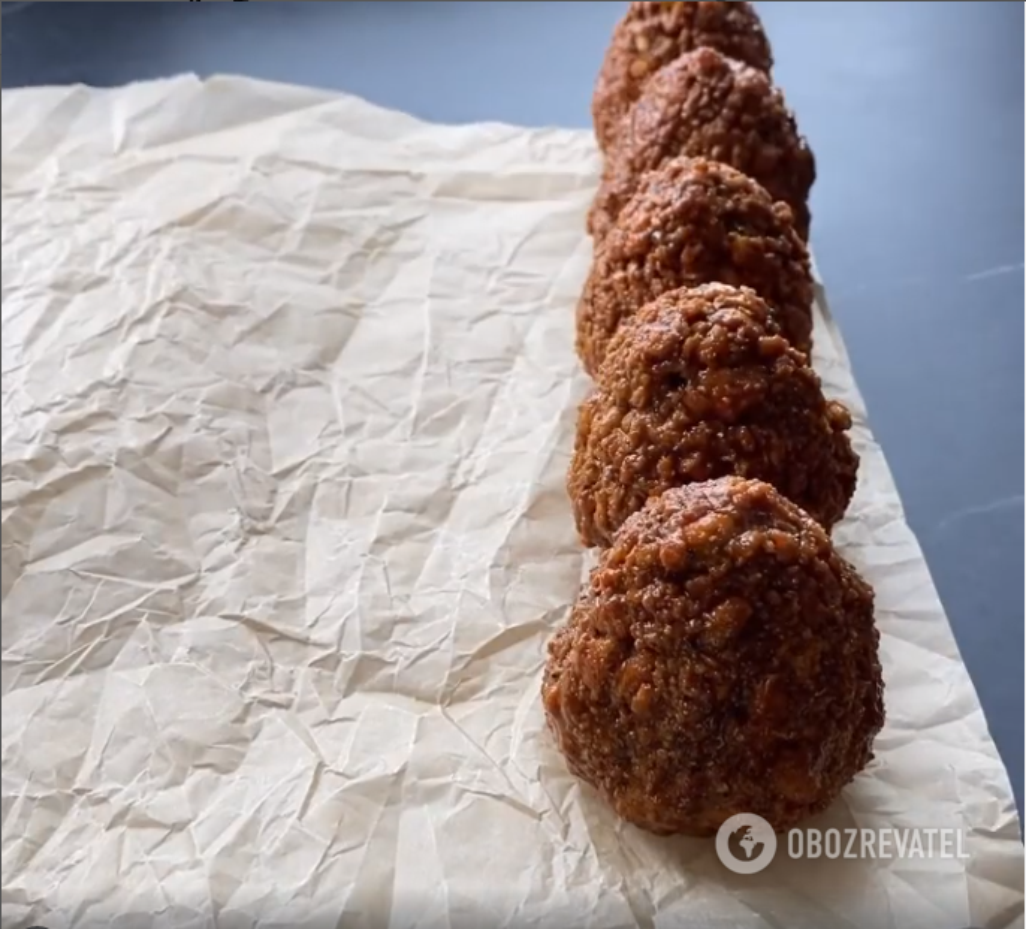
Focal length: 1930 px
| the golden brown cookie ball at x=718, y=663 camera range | 23 centimeters |
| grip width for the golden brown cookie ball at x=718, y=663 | 4 centimeters |
